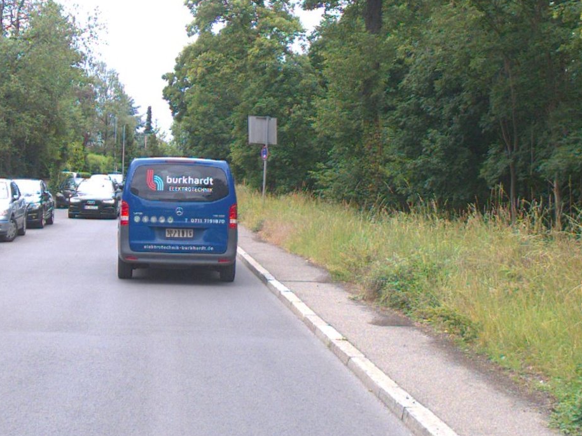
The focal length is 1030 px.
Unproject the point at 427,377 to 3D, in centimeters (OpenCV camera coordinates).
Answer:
(104, 117, 808)

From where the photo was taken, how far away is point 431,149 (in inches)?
1535

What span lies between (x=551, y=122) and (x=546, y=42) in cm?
237

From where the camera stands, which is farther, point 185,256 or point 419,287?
point 185,256

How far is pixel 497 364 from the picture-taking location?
8.83 m

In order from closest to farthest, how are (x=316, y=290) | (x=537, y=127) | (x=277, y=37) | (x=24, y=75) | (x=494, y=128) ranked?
(x=316, y=290)
(x=537, y=127)
(x=494, y=128)
(x=24, y=75)
(x=277, y=37)

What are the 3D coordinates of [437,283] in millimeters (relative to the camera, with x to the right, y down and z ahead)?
(1663, 713, 11977)

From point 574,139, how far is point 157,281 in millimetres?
17788

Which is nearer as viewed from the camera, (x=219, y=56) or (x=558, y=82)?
(x=558, y=82)

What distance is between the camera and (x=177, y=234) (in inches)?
589

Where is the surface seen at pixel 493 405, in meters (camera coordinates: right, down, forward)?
(1.34, 1.19, 7.06)

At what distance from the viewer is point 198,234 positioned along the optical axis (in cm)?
1497

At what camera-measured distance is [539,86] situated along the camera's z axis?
102 ft

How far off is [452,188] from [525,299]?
94.1ft

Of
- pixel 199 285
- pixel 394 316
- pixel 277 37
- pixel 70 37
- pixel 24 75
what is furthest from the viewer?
pixel 277 37

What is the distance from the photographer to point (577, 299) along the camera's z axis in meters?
8.69

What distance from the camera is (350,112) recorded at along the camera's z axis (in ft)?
96.4

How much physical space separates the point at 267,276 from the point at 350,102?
534 inches

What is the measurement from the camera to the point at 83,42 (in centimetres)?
5361

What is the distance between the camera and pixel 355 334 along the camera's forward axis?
1024cm

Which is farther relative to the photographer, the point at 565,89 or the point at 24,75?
the point at 24,75

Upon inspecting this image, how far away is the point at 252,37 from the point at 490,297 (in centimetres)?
4816

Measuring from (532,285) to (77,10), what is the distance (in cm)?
4672
